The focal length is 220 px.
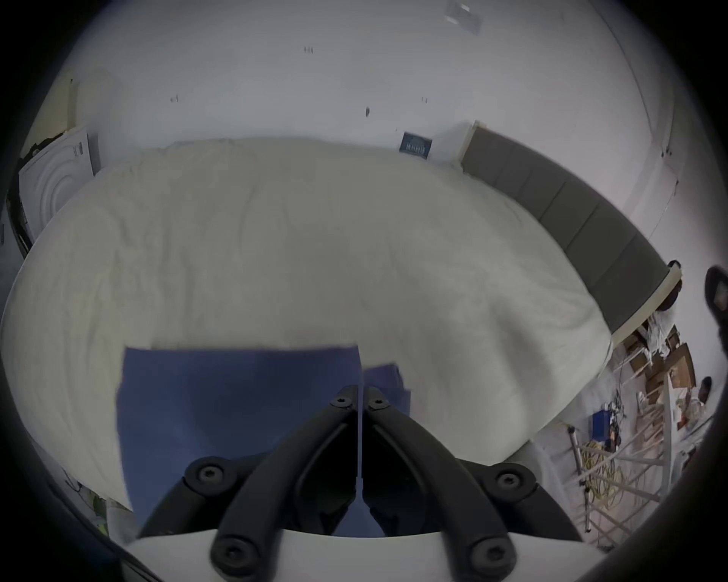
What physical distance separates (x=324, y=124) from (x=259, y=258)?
94.7 centimetres

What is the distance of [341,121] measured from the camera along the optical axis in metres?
0.82

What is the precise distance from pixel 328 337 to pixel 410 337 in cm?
9.1

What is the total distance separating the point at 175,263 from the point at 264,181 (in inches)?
10.99

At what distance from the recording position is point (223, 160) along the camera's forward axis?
1.529 ft

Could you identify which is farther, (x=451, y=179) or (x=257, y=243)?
(x=451, y=179)

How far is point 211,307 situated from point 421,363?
23.2 cm

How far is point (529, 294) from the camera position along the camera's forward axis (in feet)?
1.15

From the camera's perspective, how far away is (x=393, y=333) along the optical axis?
233 mm

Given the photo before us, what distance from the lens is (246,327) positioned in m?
0.19

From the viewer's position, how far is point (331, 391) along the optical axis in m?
0.17

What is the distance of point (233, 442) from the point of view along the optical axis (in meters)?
0.12

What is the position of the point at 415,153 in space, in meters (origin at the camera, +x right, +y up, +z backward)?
(0.285, 0.774, -1.023)

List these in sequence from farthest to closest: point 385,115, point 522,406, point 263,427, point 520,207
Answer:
1. point 385,115
2. point 520,207
3. point 522,406
4. point 263,427

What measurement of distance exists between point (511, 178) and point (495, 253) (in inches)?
24.02

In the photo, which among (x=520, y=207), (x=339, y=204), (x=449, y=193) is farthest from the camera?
(x=520, y=207)

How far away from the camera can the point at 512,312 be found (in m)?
0.31

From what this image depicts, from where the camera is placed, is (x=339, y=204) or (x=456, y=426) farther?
(x=339, y=204)

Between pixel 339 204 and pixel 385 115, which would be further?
pixel 385 115

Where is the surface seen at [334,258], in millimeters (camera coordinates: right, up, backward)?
(-40, 46, -286)

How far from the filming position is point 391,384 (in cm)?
19.3

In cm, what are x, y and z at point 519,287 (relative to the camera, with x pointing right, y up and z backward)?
(30.8, 0.9, -35.7)

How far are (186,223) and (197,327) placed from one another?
206 mm
